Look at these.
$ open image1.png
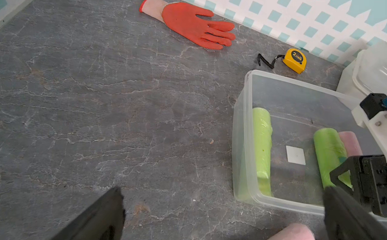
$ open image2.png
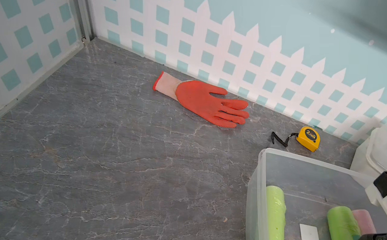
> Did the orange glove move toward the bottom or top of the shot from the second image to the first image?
top
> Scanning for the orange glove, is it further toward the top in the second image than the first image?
no
